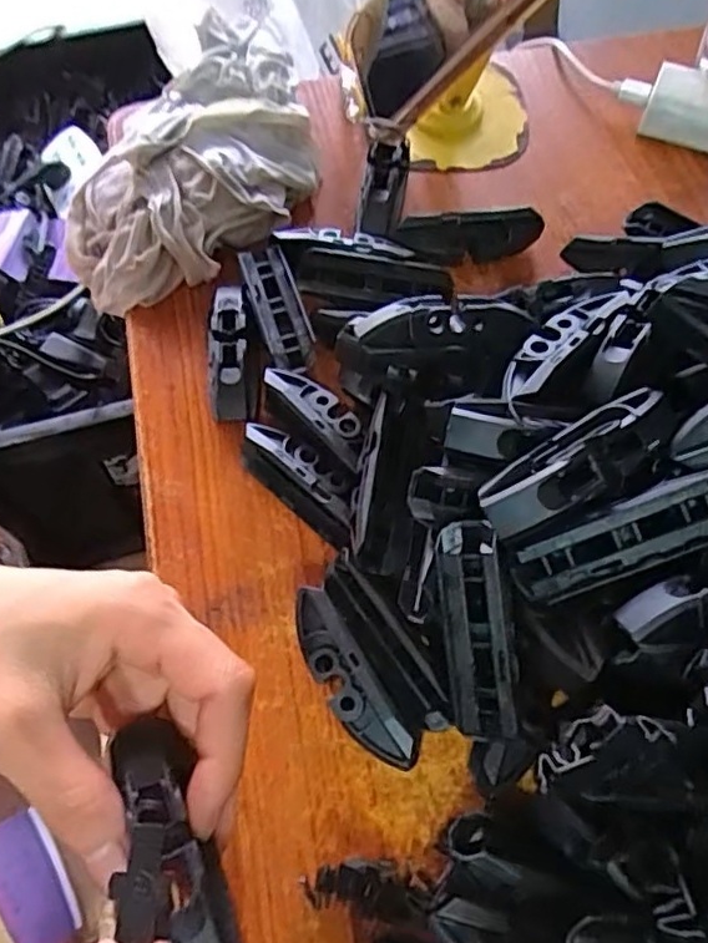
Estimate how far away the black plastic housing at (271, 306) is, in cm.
33.3
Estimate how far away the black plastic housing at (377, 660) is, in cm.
26.3
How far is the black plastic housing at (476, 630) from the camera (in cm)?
23.6
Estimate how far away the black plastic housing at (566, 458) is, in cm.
22.5
